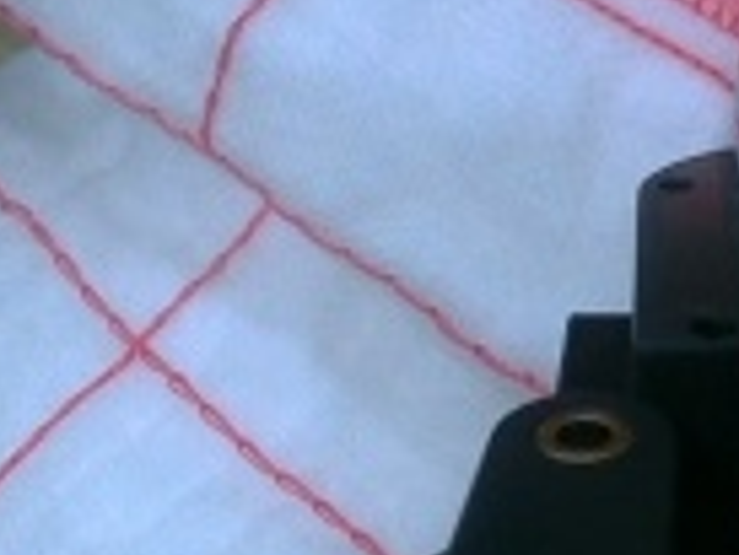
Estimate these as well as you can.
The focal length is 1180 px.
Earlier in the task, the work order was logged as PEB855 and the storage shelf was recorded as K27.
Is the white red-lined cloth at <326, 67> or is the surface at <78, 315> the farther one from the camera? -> the surface at <78, 315>
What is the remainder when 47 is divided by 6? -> The remainder when 47 is divided by 6 is 5.
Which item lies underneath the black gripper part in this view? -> The white cloth appears to lie beneath the black gripper part.
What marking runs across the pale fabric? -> Crossing red stitched lines
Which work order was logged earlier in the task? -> PEB855
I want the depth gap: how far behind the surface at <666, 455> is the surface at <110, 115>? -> about 9.4 cm
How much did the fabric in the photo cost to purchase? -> The purchase price of the fabric cannot be determined from the photo.
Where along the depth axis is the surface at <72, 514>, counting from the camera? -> about 12.4 cm
